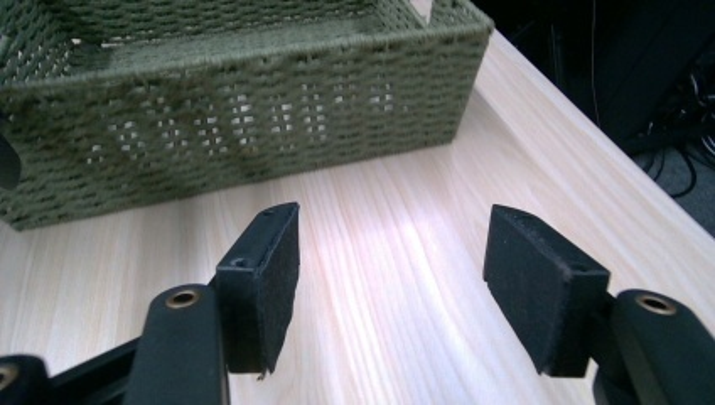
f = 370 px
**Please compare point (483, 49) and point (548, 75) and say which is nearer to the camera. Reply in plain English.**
Should be point (483, 49).

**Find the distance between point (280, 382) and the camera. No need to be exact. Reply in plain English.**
226 millimeters from the camera.

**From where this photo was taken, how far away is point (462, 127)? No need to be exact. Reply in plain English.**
Approximately 369 millimeters.

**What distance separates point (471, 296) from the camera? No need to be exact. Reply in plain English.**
Looks like 261 millimeters.

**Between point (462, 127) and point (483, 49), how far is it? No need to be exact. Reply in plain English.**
About 96 millimeters.

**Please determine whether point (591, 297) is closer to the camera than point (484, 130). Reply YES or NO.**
YES

